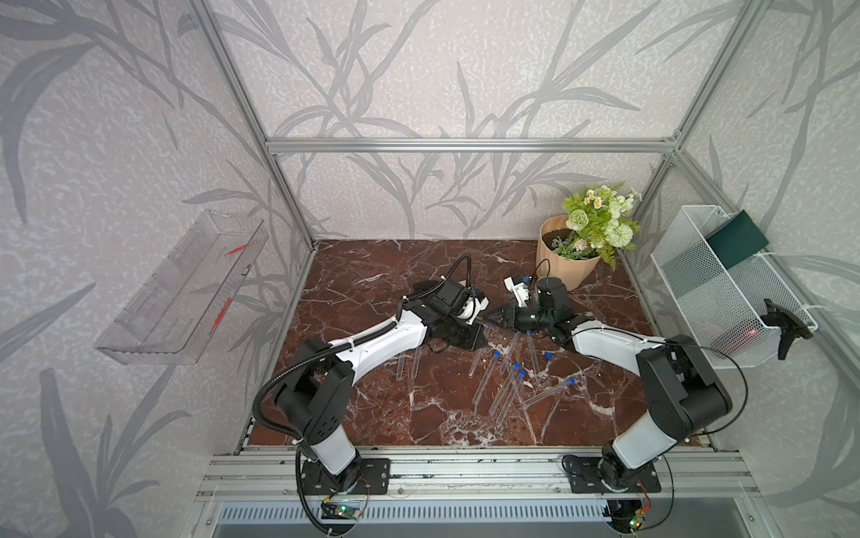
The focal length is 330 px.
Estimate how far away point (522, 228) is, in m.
1.240
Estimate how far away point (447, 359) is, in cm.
93.6
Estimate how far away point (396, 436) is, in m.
0.809
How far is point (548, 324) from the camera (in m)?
0.719
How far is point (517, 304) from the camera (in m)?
0.809
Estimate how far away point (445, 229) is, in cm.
123.5
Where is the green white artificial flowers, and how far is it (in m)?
(594, 232), 0.882 m
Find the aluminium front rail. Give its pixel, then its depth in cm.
(505, 475), 76.6 cm
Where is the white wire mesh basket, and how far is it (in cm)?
(689, 266), 99.2 cm
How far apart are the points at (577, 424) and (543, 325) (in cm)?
28.4
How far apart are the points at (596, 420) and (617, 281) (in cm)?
48.7
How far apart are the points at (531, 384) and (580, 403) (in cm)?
13.0
